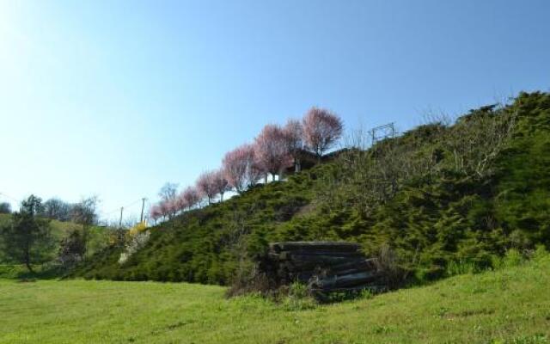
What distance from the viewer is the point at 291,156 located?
43.1m

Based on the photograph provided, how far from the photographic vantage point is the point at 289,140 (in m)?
43.8

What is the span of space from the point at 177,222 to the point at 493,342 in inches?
1206

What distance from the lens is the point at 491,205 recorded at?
44.2 ft

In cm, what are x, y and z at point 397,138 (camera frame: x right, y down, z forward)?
(603, -167, 2356)

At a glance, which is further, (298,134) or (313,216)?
(298,134)

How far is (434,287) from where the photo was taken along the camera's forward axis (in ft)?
31.4

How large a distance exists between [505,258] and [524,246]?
81 centimetres

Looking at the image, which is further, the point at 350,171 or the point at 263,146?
the point at 263,146

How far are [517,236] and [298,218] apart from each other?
10.1 metres

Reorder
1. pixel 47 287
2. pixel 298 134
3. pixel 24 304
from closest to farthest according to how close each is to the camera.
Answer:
1. pixel 24 304
2. pixel 47 287
3. pixel 298 134

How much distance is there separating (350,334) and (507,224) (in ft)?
25.3

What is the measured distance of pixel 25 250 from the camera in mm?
41156

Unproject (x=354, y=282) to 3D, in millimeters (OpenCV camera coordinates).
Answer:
(1796, 2495, 10805)

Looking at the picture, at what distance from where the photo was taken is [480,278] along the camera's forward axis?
31.0 feet

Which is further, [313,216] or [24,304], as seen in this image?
[313,216]

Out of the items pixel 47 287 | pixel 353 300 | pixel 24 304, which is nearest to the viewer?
pixel 353 300

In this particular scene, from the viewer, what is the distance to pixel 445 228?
1303 cm

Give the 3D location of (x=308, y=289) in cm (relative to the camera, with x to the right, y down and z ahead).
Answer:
(72, 256, 1043)

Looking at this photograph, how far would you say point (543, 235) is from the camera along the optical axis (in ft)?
36.3

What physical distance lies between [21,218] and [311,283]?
38262 millimetres

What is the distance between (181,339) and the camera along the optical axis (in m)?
7.45

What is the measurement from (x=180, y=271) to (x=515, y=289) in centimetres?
1605
